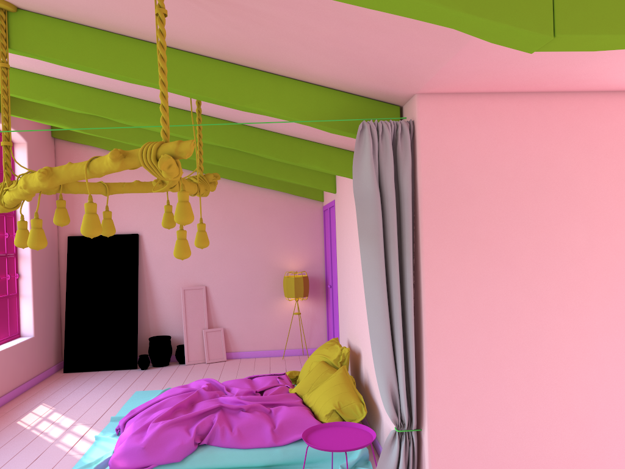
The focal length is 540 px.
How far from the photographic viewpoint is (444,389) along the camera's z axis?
3.45 m

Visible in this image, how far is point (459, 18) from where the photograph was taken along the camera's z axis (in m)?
1.75

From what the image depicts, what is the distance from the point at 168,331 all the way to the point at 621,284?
735 cm

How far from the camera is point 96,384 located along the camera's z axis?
7906 mm

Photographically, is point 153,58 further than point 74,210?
No

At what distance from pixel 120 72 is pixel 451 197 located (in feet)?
7.64

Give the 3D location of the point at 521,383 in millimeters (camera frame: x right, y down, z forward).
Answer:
(1348, 918, 3490)

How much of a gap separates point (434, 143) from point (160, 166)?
1.80 m

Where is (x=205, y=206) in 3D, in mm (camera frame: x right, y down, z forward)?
(-1836, -594, 9278)

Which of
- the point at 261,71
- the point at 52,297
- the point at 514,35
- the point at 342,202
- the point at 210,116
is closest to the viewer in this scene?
the point at 514,35

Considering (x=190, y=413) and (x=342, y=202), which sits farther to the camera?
(x=342, y=202)

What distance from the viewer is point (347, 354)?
5890 millimetres

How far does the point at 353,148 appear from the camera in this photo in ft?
18.4

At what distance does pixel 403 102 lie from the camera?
3.68m

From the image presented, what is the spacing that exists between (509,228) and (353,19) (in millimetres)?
1704

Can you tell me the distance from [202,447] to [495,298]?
2940 mm

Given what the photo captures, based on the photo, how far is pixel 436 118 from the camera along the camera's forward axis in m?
3.44

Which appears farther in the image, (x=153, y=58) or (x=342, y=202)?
(x=342, y=202)

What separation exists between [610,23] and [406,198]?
1.80m

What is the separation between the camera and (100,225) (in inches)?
106

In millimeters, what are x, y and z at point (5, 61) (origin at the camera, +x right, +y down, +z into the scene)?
(-1995, -1166, 3520)

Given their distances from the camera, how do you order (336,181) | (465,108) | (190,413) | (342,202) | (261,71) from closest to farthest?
1. (465,108)
2. (261,71)
3. (190,413)
4. (342,202)
5. (336,181)

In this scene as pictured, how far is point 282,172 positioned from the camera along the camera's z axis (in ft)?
24.6
